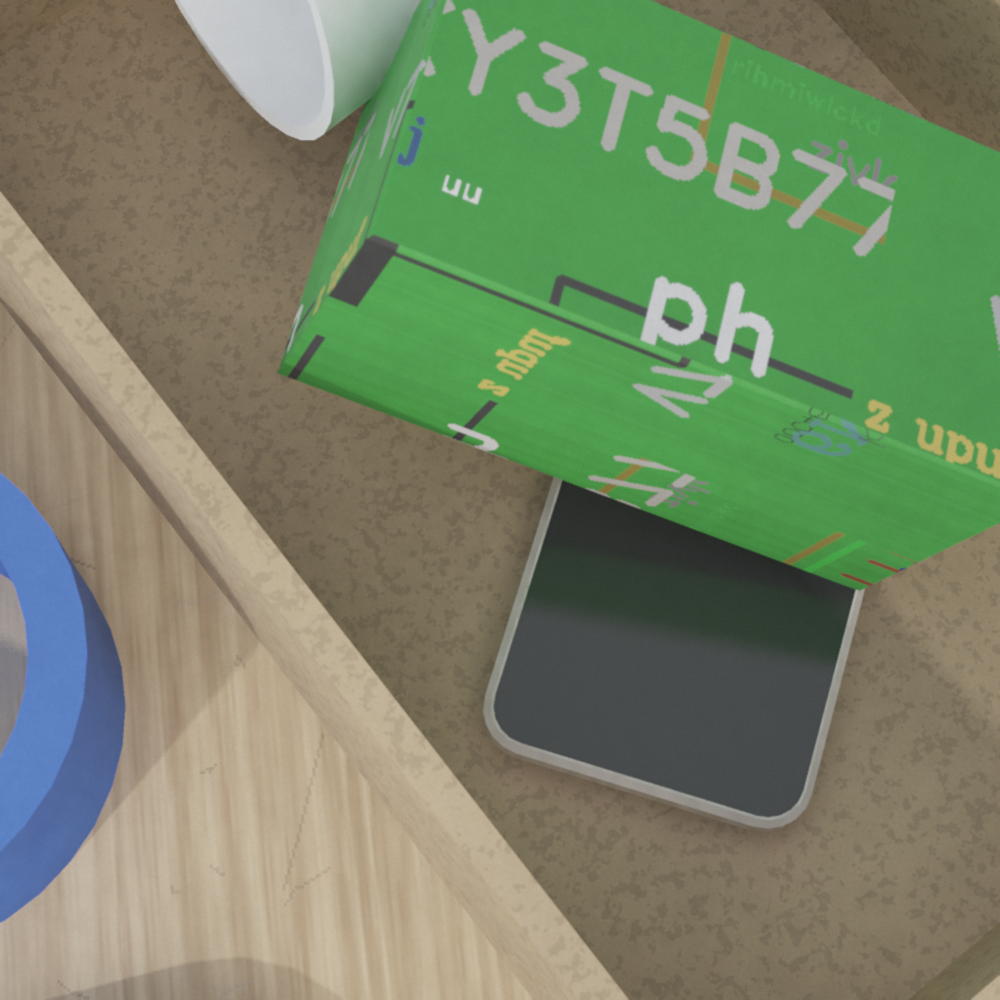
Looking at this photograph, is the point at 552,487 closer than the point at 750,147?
No

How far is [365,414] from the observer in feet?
1.429

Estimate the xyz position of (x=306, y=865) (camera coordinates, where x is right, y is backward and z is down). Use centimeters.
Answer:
(-3.9, -40.9, 7.5)

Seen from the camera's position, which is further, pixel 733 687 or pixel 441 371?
pixel 733 687

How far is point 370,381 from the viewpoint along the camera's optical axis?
378mm

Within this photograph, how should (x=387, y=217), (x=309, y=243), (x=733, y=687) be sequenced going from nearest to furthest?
(x=387, y=217) < (x=733, y=687) < (x=309, y=243)

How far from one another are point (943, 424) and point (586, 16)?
3.73 inches

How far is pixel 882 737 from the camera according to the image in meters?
0.417

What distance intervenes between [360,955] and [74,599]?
0.308 feet

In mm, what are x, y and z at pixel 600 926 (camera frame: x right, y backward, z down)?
(20, -404, 86)

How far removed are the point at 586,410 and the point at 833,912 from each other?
0.392 ft

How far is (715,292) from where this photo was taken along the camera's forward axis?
1.126ft

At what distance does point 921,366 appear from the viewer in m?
0.353

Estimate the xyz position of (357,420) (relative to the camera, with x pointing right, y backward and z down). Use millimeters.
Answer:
(-31, -435, -17)

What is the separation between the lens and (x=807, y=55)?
466 mm

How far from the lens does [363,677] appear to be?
34.5cm

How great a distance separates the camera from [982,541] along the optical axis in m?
0.431

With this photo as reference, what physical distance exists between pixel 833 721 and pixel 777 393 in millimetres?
102

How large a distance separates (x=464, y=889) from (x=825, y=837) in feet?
0.263

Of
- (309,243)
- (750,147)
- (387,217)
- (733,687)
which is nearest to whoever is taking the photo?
(387,217)

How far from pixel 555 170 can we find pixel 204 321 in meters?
0.127

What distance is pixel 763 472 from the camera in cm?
37.1
